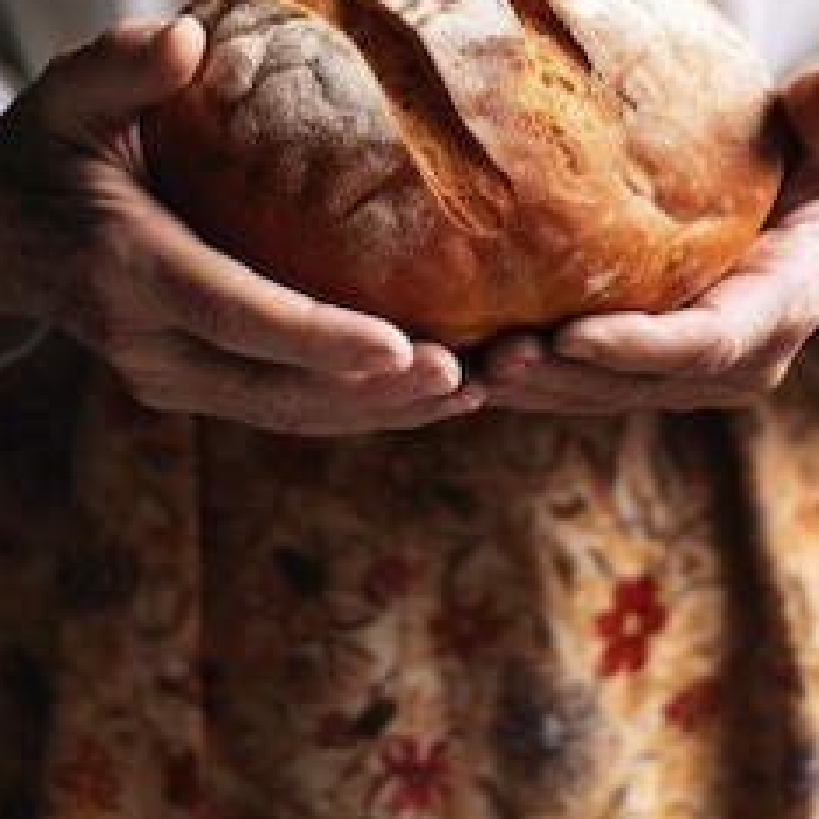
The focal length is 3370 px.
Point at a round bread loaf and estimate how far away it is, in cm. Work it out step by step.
Position in the image: (467, 124)
Endpoints: (152, 110), (782, 159)
Apparent size = √((782 − 152)² + (159 − 110)²) = 632 px
Actual size ≈ 19.0 cm
Distance from the camera = focal length × actual size / apparent size = 3370 × 19.0 / 632 = 101.3 cm
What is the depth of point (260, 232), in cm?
100.9
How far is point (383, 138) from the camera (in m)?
0.99
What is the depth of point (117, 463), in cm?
116.2
